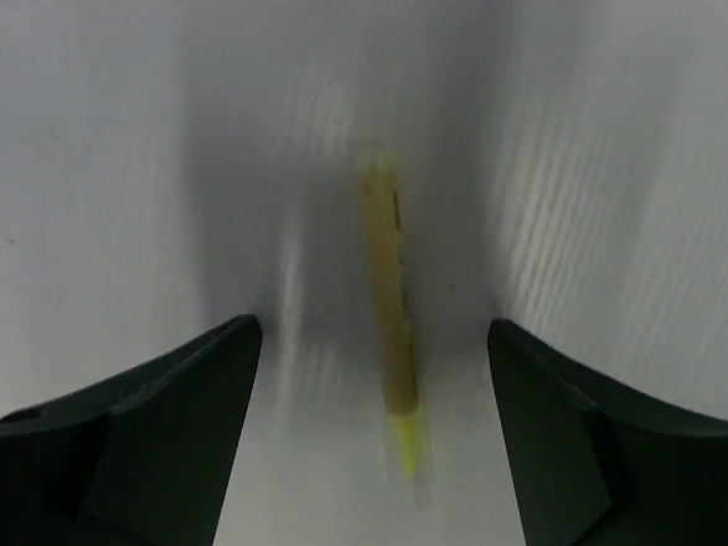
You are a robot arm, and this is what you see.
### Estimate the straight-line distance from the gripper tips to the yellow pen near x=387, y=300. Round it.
About 1 cm.

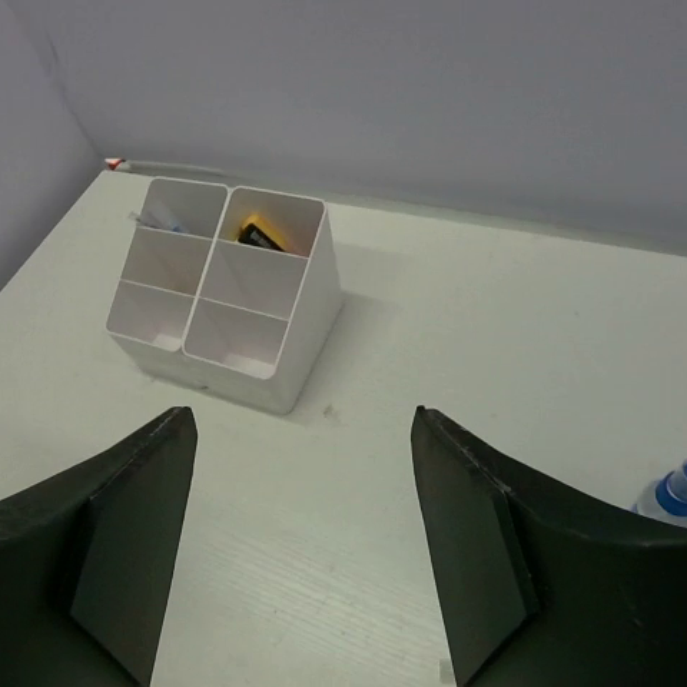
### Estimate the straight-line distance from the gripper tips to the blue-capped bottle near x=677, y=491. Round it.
About 28 cm.

